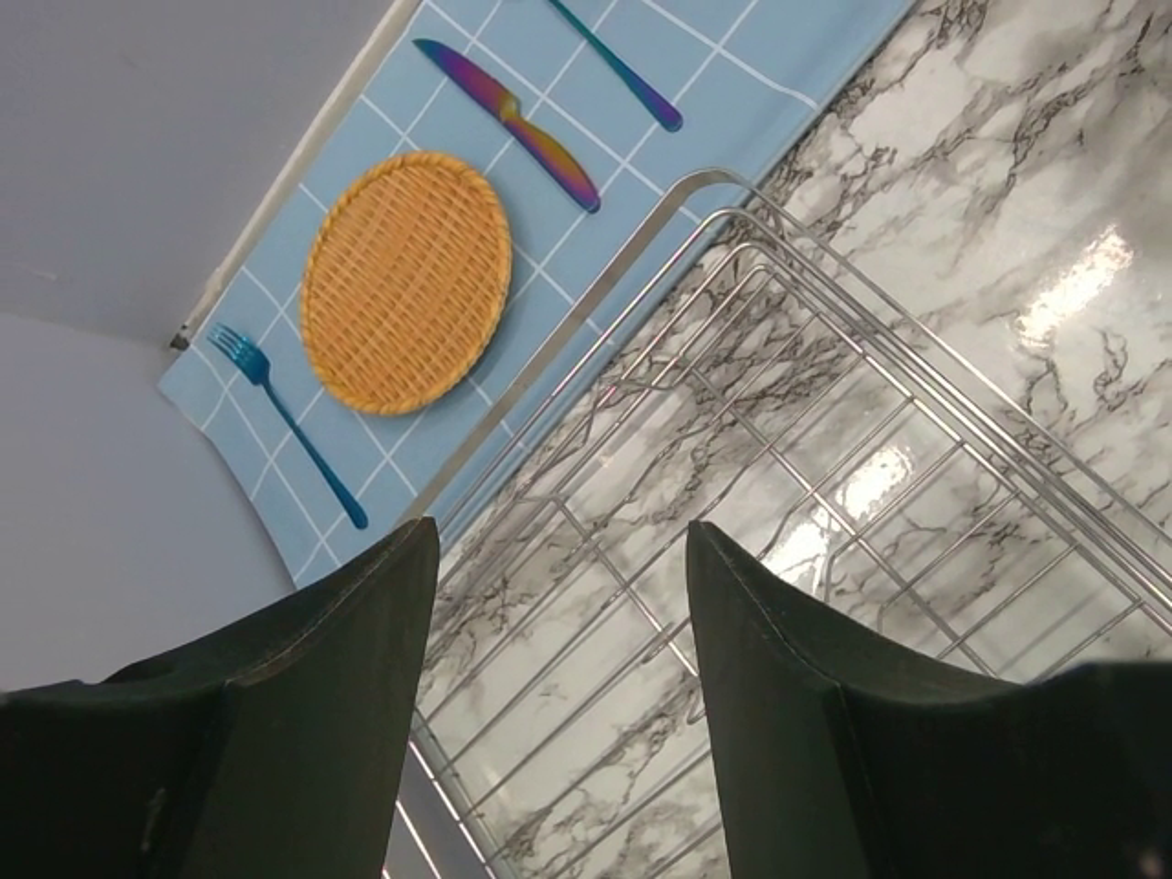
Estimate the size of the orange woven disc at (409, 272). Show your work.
Real span ≈ 17.6 cm
Edges: (345, 403), (464, 164)
Span in the image = √((464 - 345)² + (403 - 164)²) = 267 px
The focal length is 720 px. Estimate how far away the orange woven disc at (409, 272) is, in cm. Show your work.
Depth = focal length × real span / span in the image = 720 × 17.6 / 267 = 47.5 cm
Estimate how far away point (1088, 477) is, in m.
0.313
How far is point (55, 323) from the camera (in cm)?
56.7
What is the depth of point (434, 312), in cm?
47.5
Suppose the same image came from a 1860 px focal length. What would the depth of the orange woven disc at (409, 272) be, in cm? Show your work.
Depth = focal length × real span / span in the image = 1860 × 17.6 / 267 = 122.6 cm
